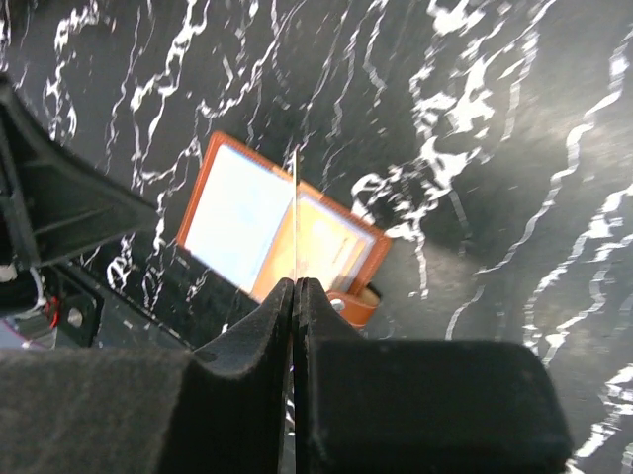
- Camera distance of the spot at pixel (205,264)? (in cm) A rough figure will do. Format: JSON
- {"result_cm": 33}
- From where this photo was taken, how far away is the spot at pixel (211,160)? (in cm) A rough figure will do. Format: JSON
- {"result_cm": 31}
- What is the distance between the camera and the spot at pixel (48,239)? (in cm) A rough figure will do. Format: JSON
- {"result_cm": 23}
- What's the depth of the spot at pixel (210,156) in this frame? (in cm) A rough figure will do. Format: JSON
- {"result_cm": 31}
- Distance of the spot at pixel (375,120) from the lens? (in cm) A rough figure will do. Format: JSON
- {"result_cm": 25}
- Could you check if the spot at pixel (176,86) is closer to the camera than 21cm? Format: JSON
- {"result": false}
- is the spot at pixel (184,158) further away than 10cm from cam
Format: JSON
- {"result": true}
